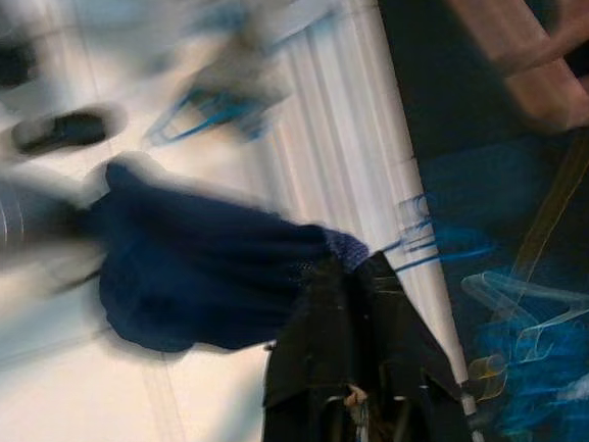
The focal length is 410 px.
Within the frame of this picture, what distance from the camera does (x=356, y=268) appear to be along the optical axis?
0.318ft

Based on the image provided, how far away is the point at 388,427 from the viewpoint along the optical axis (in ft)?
0.228

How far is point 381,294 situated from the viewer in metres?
0.086

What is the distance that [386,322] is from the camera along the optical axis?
7.8 centimetres

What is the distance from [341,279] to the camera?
0.093m
